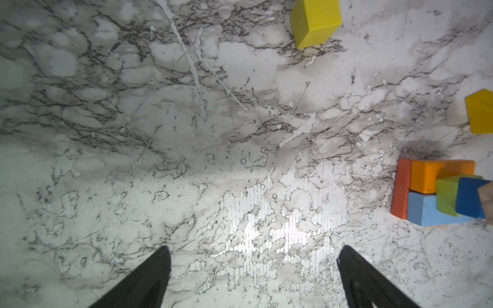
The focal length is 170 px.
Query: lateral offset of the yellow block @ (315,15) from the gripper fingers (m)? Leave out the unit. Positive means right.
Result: 0.052
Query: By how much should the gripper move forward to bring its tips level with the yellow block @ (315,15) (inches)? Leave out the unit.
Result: 4.4
